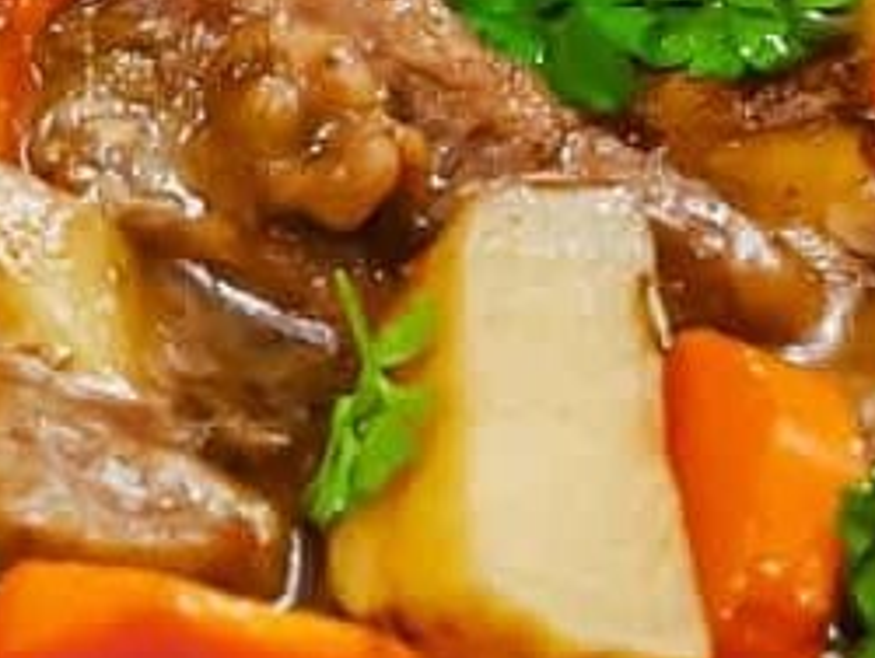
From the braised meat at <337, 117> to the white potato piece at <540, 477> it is 5.6 centimeters.
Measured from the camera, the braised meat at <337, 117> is 52.5 centimeters away.
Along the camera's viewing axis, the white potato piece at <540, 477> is 47.9 centimeters out.
